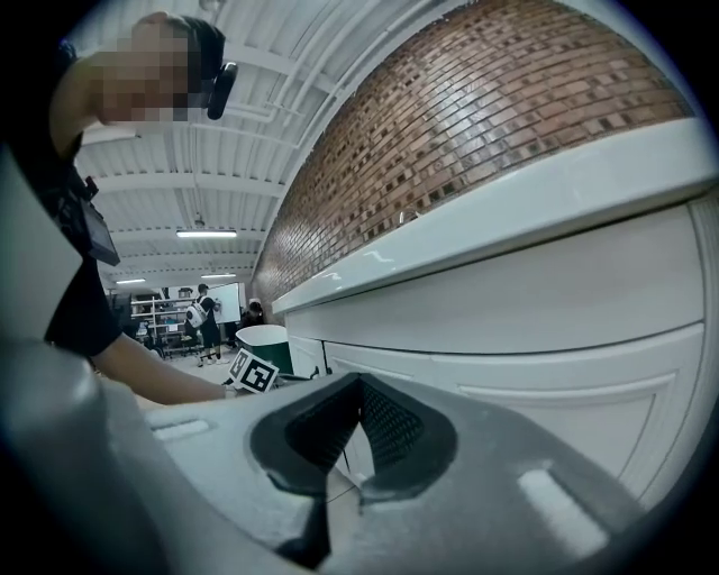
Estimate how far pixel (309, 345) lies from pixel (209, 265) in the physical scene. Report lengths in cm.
560 cm

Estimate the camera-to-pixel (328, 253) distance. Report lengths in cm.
129 cm

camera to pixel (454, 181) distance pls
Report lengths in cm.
55 cm

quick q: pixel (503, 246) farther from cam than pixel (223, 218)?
no

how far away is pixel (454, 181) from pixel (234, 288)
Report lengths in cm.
425 cm

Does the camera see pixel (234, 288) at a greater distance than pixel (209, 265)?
no

